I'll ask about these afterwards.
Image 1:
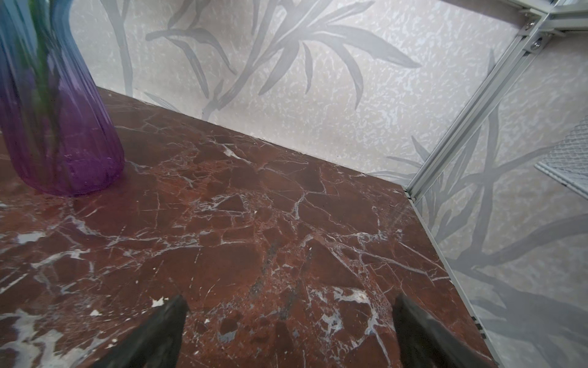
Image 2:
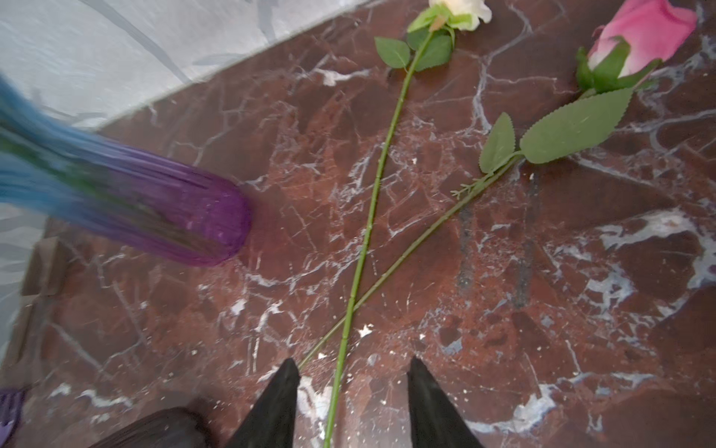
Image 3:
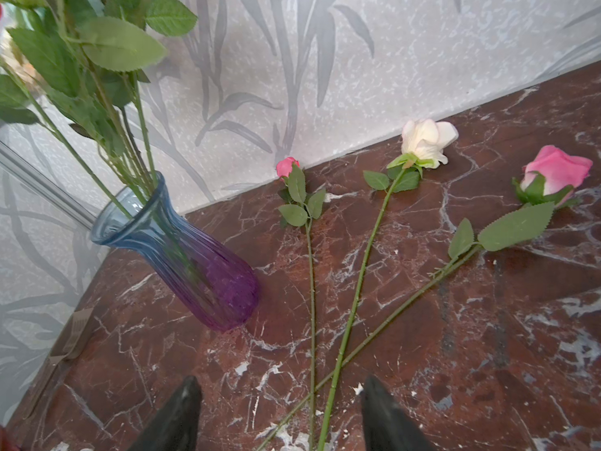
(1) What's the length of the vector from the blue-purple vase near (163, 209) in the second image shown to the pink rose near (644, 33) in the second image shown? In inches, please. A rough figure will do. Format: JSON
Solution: {"estimate_in": 16}
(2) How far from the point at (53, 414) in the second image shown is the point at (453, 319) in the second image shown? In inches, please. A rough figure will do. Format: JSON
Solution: {"estimate_in": 23}
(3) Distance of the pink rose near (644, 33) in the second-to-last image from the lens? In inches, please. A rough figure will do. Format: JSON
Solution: {"estimate_in": 7}
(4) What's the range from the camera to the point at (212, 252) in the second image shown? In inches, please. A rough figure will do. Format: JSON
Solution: {"estimate_in": 12}
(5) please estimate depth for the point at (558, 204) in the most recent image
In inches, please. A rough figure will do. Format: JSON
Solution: {"estimate_in": 12}
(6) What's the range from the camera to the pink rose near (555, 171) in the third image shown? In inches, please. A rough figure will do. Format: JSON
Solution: {"estimate_in": 12}
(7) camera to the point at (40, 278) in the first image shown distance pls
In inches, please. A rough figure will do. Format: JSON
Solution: {"estimate_in": 8}
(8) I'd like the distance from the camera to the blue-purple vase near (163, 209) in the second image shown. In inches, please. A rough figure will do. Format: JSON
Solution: {"estimate_in": 9}
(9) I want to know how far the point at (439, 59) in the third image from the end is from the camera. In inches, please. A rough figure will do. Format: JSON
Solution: {"estimate_in": 17}
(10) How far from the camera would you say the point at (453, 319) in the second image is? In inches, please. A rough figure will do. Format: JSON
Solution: {"estimate_in": 8}
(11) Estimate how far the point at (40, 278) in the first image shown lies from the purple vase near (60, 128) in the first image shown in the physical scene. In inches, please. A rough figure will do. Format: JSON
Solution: {"estimate_in": 6}
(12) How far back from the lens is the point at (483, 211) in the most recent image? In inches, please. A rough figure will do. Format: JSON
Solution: {"estimate_in": 14}
